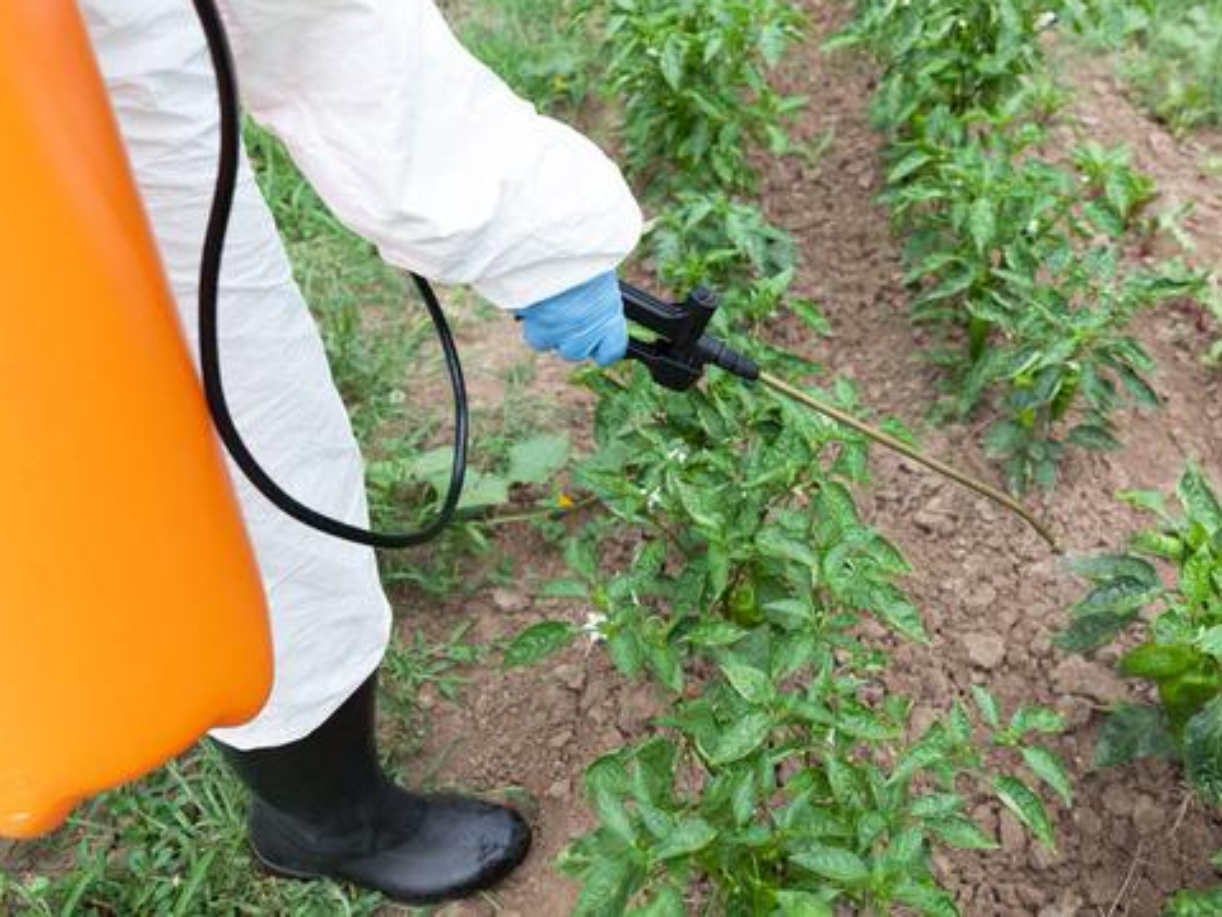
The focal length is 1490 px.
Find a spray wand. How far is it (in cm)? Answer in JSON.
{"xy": [703, 350], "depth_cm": 140.1}
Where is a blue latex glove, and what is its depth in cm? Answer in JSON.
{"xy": [581, 322], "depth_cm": 126.7}
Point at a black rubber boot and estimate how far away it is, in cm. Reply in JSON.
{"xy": [370, 816], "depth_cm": 154.0}
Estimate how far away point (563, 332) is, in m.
1.27
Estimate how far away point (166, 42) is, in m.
1.11
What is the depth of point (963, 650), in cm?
176.6
